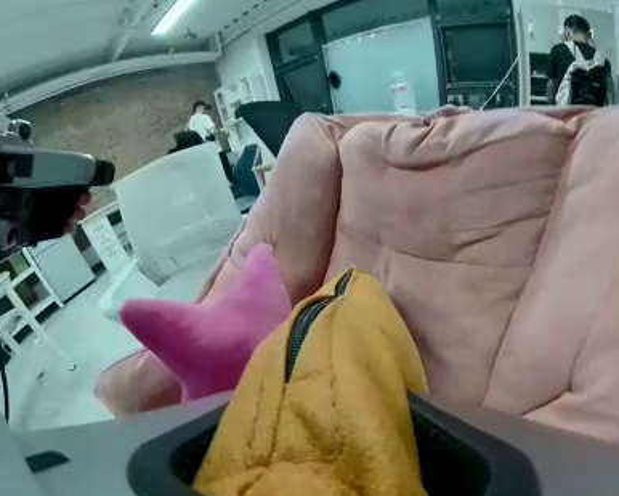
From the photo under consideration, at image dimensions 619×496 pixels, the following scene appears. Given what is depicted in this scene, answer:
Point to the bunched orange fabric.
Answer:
[316,451]

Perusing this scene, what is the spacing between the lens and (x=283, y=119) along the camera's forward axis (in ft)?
2.930

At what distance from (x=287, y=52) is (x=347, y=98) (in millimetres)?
1350

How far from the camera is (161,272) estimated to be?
0.927 metres

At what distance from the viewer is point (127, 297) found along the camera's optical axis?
737mm

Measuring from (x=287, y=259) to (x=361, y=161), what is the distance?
21.7 cm

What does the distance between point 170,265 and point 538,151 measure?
1.119 meters

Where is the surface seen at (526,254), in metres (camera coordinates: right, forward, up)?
(0.254, 0.224, -0.001)

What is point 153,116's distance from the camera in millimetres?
3388

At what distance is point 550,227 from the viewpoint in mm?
194

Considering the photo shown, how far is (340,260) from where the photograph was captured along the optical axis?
0.447 meters

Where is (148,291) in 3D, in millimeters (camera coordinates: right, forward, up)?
(-640, 868, -156)

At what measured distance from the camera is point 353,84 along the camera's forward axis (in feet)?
10.579

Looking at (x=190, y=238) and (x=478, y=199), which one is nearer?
(x=478, y=199)

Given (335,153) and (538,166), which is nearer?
(538,166)

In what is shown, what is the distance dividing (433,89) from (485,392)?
3.521 m

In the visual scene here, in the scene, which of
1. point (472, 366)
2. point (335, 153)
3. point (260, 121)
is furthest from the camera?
point (260, 121)

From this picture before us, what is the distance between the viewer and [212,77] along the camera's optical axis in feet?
13.147
